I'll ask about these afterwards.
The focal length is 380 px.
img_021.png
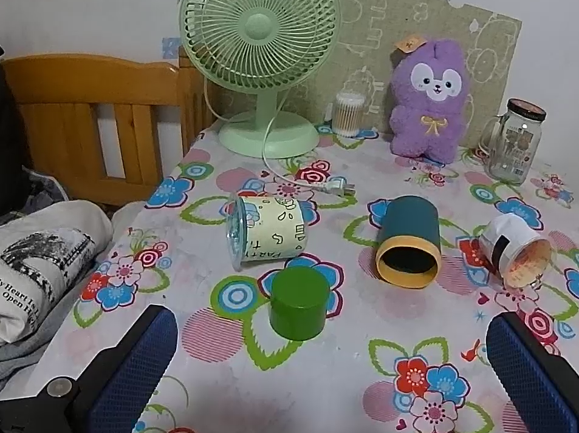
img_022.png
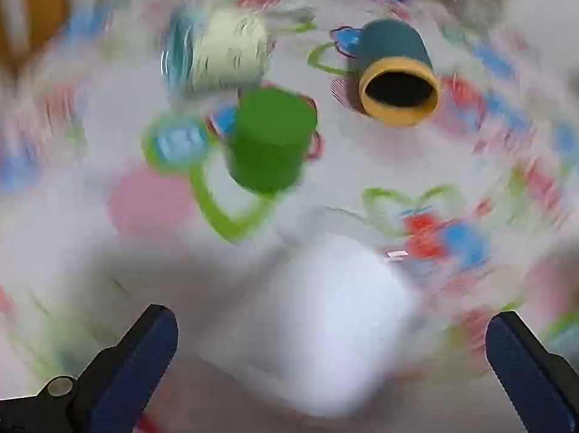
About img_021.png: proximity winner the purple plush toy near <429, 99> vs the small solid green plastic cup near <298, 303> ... small solid green plastic cup
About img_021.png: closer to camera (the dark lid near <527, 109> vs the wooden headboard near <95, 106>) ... dark lid
